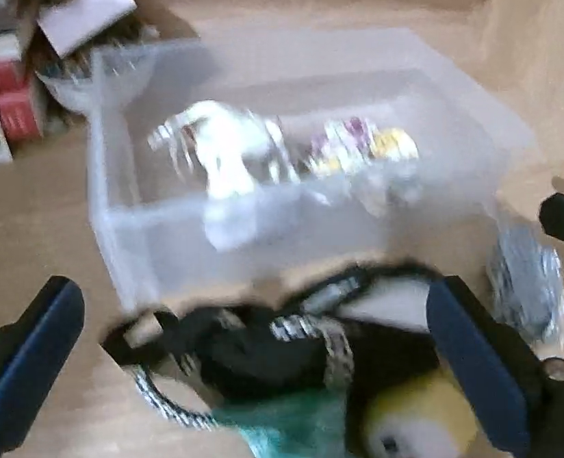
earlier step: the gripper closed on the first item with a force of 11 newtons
From the camera's point of view, which is nearer: the spot near (420, 424) or the spot near (228, 144)?
Answer:
spot near (420, 424)
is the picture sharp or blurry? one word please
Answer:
blurry
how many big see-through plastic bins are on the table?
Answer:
there is one big see-through plastic bin.
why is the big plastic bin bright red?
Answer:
it isn't red, the bin is a clear, whitish plastic.
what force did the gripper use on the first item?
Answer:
it used 11 newtons on the first item.
Distance, the spot near (228, 144) to the spot near (420, 424) (millimetres)?
Answer:
162
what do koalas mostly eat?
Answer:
koalas mostly eat eucalyptus leaves.
Of point (217, 170) and point (406, 66), which sits deeper in the scene?
Answer:
point (406, 66)
